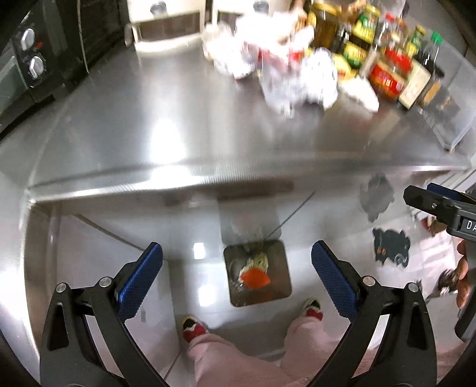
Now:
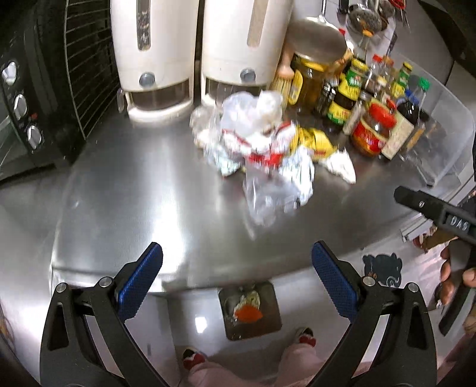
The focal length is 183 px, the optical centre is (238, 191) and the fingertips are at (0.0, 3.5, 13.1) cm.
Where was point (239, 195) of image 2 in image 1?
[254, 101]
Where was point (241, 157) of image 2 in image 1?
[256, 56]
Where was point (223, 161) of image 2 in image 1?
[235, 65]
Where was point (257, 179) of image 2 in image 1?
[275, 73]
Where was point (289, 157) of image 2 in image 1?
[308, 57]
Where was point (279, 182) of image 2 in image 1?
[299, 78]
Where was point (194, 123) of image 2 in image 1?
[205, 38]
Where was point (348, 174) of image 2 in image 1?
[369, 103]
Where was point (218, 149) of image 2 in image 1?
[230, 56]
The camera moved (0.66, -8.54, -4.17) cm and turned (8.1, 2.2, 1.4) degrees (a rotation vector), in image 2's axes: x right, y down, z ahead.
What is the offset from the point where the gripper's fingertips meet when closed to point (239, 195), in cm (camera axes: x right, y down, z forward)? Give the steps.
In image 1: (254, 101)
Lens distortion: too large to triangulate
Depth by eye ~ 23.7 cm
Right of the camera = (x - centre x) * depth / focal length = (239 - 238) * 23.7 / 183 = 0.1 cm
Down from the camera = (y - centre y) * depth / focal length = (195 - 191) * 23.7 / 183 = 0.5 cm
Offset = (right, down, depth) - fingertips = (0.1, 0.5, 23.7) - (0.0, 3.5, 13.1) = (0.1, -3.0, 10.6) cm
Between the fingers? no
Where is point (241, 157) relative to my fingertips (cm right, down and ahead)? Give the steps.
In image 1: (256, 56)
Lens distortion: too large to triangulate
Depth by eye ~ 23.1 cm
Right of the camera ~ 0.4 cm
Down from the camera ~ -4.5 cm
Offset = (right, down, depth) - fingertips = (0.4, -4.5, 23.1) - (0.0, 3.5, 13.1) = (0.4, -8.0, 10.0) cm
Between the fingers? no
